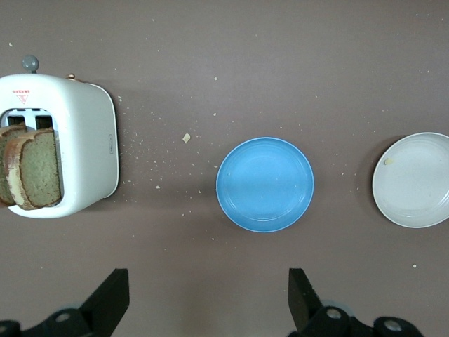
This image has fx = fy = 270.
### To place a caption next to the toaster outside the gap between the toaster and the gripper, should it sit to the left or right of the toaster?
left

### Which side of the gripper, from the camera's view, would a correct description put the toaster on, right or left?
left

